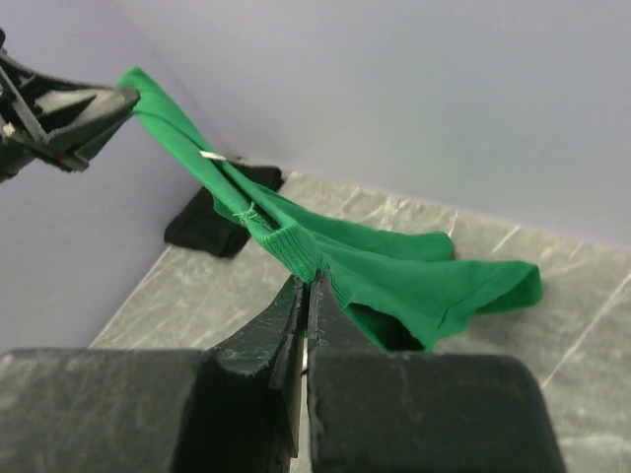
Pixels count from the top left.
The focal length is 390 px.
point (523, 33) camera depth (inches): 13.8
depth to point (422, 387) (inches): 1.3
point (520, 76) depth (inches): 15.1
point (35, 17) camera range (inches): 24.0
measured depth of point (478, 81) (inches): 16.3
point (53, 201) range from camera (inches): 27.3
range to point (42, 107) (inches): 12.8
